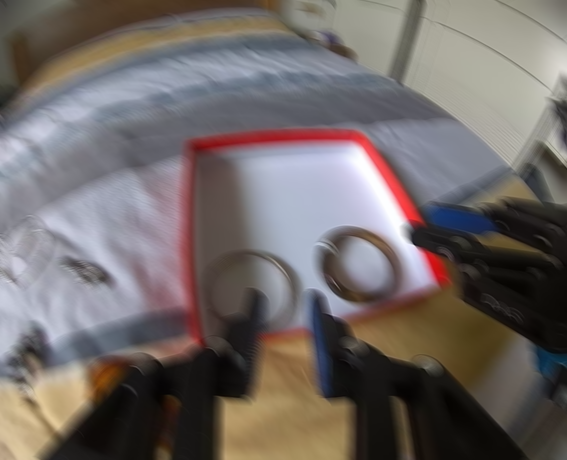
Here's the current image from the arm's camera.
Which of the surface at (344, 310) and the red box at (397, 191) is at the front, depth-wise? The surface at (344, 310)
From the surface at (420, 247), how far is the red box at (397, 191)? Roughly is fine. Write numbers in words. Ninety-nine millimetres
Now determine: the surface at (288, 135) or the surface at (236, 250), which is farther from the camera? The surface at (288, 135)
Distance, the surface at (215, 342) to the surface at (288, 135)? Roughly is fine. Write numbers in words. Two hundred forty millimetres
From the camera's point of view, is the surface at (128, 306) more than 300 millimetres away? No
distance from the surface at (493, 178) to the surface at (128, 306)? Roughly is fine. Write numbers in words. Six hundred six millimetres
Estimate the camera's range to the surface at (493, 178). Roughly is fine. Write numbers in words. Three hundred fifty-eight millimetres
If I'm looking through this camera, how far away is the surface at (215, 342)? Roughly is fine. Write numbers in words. Seventy-seven millimetres
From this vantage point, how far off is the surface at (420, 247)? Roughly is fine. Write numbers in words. One hundred fifty-five millimetres
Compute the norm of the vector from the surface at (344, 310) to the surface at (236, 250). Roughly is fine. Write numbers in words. One hundred six millimetres
